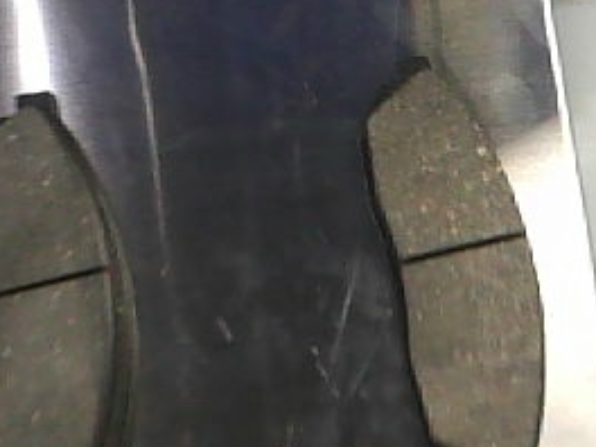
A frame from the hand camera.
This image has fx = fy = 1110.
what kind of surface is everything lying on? a shiny, scratched metal surface
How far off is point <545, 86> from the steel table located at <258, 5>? 3.3 inches
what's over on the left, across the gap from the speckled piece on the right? another similar speckled piece
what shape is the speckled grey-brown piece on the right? it's a curved, crescent-like slab with an angled top end.
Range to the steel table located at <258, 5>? About 12.4 inches.
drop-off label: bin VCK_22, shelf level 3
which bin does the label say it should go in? bin VCK_22
